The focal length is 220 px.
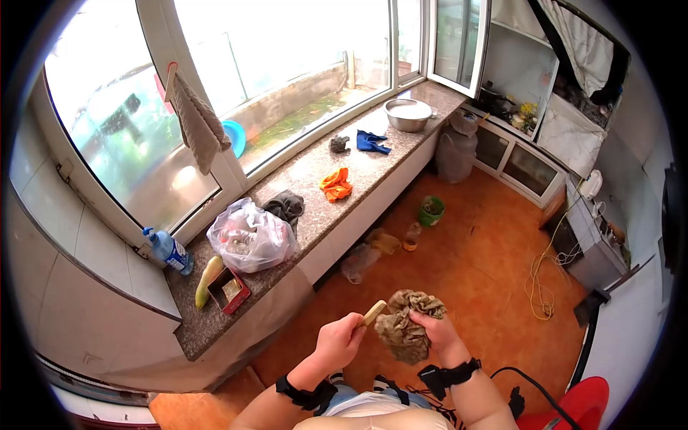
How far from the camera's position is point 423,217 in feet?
4.90

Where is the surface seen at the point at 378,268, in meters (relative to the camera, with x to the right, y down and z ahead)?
(0.223, 0.324, 1.395)

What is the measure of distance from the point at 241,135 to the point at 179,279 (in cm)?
202.4

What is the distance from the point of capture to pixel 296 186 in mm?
913

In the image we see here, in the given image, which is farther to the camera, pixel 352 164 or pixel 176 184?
pixel 176 184

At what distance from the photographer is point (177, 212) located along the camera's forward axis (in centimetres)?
167.4

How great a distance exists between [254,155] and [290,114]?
825mm

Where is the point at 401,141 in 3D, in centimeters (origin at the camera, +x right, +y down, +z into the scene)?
(28.8, -38.4, 102.8)

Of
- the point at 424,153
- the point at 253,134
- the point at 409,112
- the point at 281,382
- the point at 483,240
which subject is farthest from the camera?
the point at 253,134

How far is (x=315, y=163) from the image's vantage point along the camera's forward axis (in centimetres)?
98.4

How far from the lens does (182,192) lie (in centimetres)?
170.0

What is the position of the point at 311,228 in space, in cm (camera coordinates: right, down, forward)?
(-11.4, 3.7, 78.2)

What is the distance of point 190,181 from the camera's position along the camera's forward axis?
5.558 feet

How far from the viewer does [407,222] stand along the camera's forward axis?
1.56 m

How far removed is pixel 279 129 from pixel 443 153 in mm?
1984

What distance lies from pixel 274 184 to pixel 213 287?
0.52 meters

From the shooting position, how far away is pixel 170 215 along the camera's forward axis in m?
1.65

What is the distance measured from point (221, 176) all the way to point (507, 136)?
208.7 cm

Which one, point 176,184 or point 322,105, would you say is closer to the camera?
point 176,184

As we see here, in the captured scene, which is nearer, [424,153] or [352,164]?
[352,164]

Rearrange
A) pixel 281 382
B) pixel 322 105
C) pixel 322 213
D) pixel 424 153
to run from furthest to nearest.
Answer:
pixel 322 105, pixel 424 153, pixel 322 213, pixel 281 382

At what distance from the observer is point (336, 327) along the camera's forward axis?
13.26 inches

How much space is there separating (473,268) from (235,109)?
9.394ft
